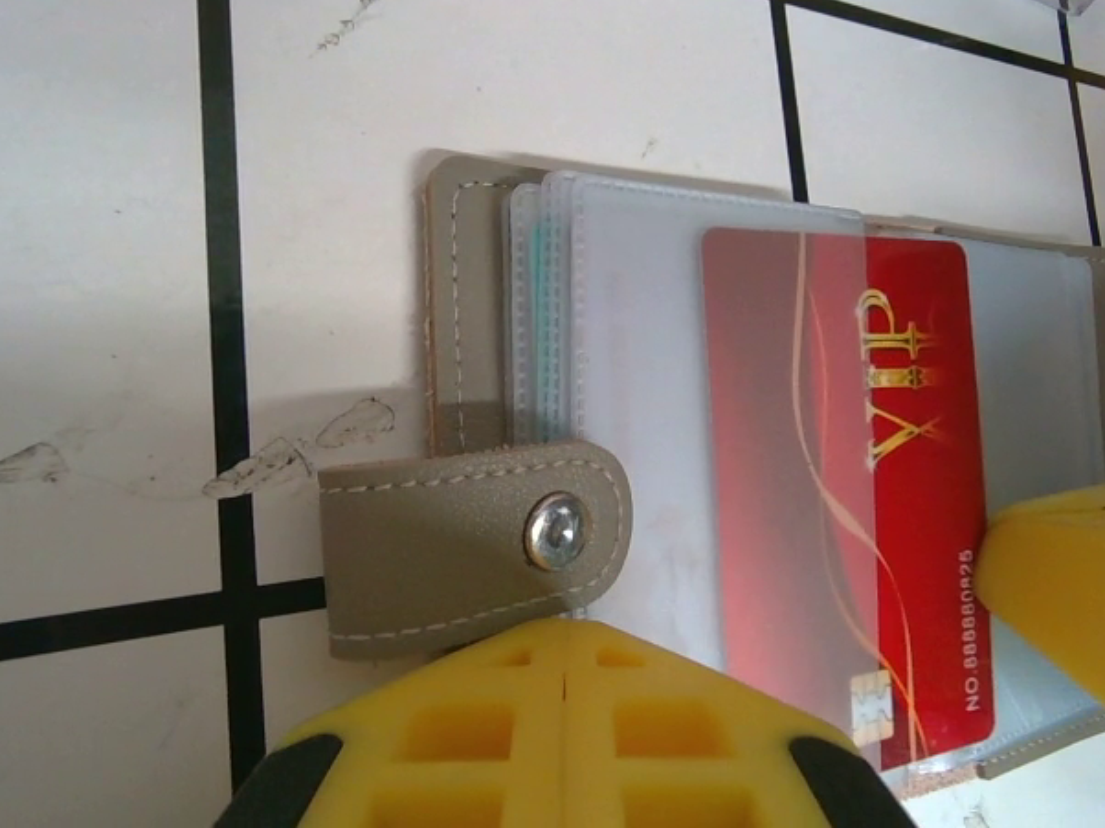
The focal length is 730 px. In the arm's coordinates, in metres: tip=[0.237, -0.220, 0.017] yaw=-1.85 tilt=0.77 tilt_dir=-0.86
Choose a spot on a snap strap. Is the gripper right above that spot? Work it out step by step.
Snap strap: pixel (468, 542)
Going straight down, the gripper lands at: (533, 643)
Error right in the image ~ -0.016 m
Error up in the image ~ 0.015 m
Image right, in the arm's axes = (cos(yaw), sin(yaw)) = (cos(-1.85), sin(-1.85)) = (-0.276, -0.961)
Image up, in the arm's axes = (-sin(yaw), cos(yaw)) = (0.961, -0.276)
Move = error right * image right + error up * image up = -0.016 * (-0.276, -0.961) + 0.015 * (0.961, -0.276) = (0.019, 0.011) m
Goal = tip + move = (0.237, -0.220) + (0.019, 0.011) = (0.256, -0.209) m
Length of the move = sqrt(0.019**2 + 0.011**2) = 0.022 m
Lined up (within 0.02 m)? 0.022 >= 0.02, so no
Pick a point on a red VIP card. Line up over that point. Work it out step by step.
Red VIP card: pixel (870, 480)
Going straight down, the gripper lands at: (533, 643)
Error right in the image ~ 0.052 m
Error up in the image ~ 0.024 m
Image right, in the arm's axes = (cos(yaw), sin(yaw)) = (cos(-1.85), sin(-1.85)) = (-0.276, -0.961)
Image up, in the arm's axes = (-sin(yaw), cos(yaw)) = (0.961, -0.276)
Move = error right * image right + error up * image up = 0.052 * (-0.276, -0.961) + 0.024 * (0.961, -0.276) = (0.009, -0.057) m
Goal = tip + move = (0.237, -0.220) + (0.009, -0.057) = (0.246, -0.277) m
Length of the move = sqrt(0.009**2 + (-0.057)**2) = 0.058 m
Lined up before moving (within 0.02 m)? 0.058 >= 0.02, so no
